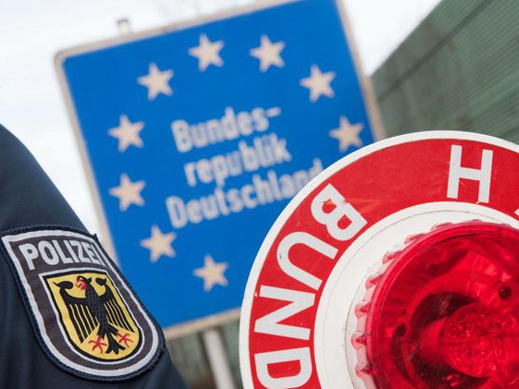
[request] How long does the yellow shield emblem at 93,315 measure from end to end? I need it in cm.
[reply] 5.0
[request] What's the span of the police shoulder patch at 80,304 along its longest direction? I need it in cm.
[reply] 8.7
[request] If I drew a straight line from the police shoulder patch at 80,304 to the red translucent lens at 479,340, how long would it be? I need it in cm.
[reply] 19.2
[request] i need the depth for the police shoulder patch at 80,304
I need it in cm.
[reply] 61.4
